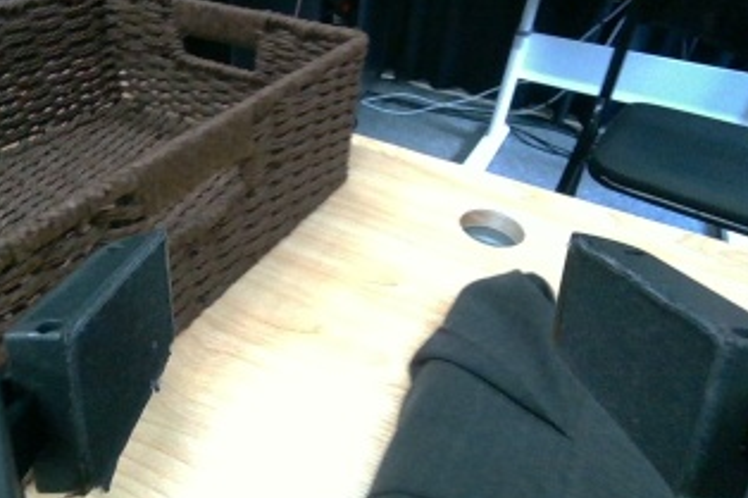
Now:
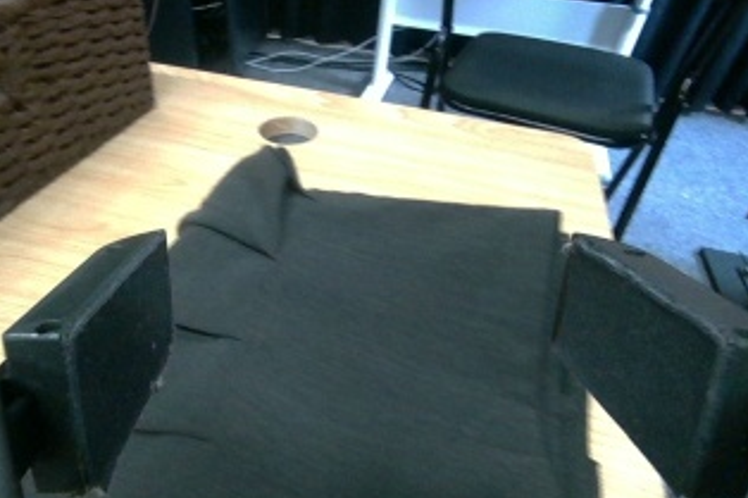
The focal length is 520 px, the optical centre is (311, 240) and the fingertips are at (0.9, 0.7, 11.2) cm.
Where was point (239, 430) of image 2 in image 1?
out of view
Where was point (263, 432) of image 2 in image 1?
out of view
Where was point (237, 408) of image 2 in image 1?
out of view
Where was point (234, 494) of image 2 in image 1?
out of view
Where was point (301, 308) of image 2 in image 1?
out of view
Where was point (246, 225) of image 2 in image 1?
[517, 376]
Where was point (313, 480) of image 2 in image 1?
out of view
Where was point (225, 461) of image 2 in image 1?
out of view
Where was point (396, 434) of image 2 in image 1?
out of view
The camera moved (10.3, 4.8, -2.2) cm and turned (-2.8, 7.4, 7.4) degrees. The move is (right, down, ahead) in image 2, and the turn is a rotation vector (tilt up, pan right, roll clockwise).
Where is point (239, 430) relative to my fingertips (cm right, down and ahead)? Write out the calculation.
Same point in image 1: out of view, so can't triangulate
Depth ≈ 18.1 cm
Right of the camera = (x - centre x) * depth / focal length = (239 - 311) * 18.1 / 520 = -2.5 cm
Down from the camera = (y - centre y) * depth / focal length = (430 - 240) * 18.1 / 520 = 6.6 cm
Offset = (right, down, depth) - fingertips = (-2.5, 6.6, 18.1) - (0.9, 0.7, 11.2) = (-3.4, 5.9, 6.9) cm
Between the fingers? no
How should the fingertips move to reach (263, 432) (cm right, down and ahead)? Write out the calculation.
Same point in image 1: out of view, so can't triangulate
Depth ≈ 18.2 cm
Right of the camera = (x - centre x) * depth / focal length = (263 - 311) * 18.2 / 520 = -1.7 cm
Down from the camera = (y - centre y) * depth / focal length = (432 - 240) * 18.2 / 520 = 6.7 cm
Offset = (right, down, depth) - fingertips = (-1.7, 6.7, 18.2) - (0.9, 0.7, 11.2) = (-2.6, 6.0, 7.0) cm
Between the fingers? no
